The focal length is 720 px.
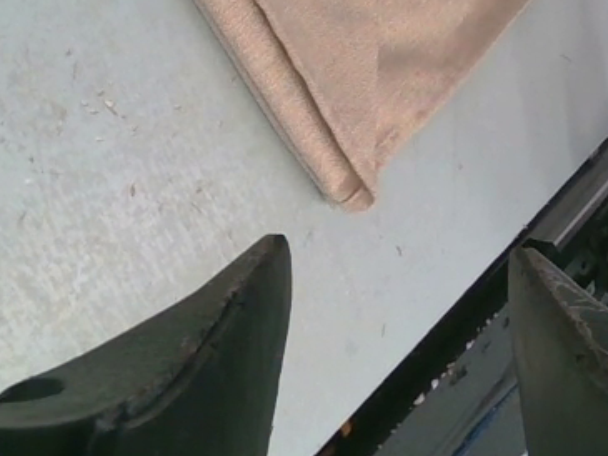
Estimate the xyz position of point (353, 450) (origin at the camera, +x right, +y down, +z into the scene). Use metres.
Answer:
(0.026, 0.110, 0.363)

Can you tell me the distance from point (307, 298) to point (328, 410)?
0.060 meters

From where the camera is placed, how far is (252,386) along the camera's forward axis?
0.112 metres

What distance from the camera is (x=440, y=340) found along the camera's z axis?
396mm

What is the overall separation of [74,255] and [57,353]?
32mm

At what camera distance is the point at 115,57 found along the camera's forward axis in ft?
0.769

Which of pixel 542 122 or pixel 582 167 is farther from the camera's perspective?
pixel 582 167

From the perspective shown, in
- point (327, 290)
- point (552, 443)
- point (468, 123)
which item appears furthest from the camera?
point (468, 123)

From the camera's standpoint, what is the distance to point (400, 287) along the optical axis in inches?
14.05

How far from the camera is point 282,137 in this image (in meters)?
0.282

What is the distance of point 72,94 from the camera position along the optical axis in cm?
22.8

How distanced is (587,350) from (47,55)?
0.610 feet

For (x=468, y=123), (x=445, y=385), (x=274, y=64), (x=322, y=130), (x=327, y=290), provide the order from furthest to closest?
(x=445, y=385), (x=468, y=123), (x=327, y=290), (x=322, y=130), (x=274, y=64)

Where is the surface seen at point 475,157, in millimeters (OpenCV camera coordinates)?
(93, -38, 377)

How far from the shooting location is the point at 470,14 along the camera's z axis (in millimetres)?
341

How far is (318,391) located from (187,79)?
0.514ft

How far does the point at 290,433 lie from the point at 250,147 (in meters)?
0.132

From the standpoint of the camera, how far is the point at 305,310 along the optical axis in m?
0.316

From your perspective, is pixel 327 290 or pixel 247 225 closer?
pixel 247 225

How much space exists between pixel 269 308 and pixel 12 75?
0.133 meters

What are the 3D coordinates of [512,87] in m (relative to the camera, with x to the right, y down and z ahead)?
(0.118, -0.079, 0.388)

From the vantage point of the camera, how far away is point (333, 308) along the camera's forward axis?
1.076 feet
